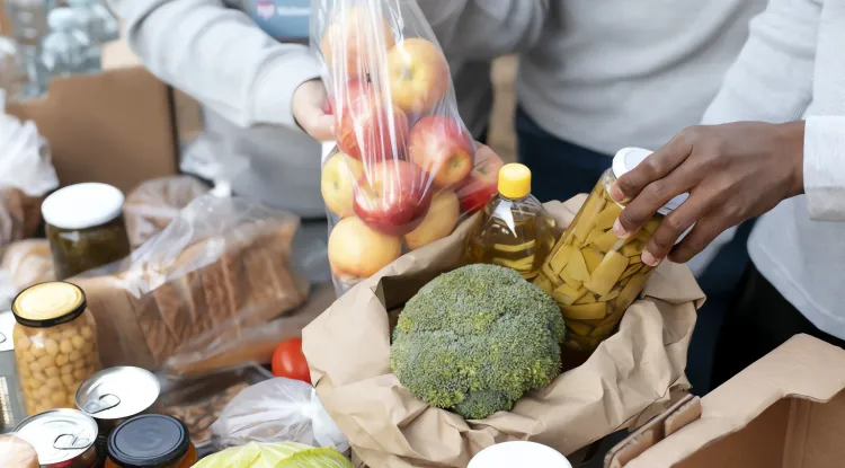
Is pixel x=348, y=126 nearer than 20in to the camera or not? no
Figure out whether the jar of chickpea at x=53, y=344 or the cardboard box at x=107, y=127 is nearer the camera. The jar of chickpea is nearer.
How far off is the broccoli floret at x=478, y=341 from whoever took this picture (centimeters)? Its depth is about 110.9cm.
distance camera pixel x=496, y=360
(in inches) I'd say 43.2in.
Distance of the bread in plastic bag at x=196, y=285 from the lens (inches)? Looks like 55.1in.
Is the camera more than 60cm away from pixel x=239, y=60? yes
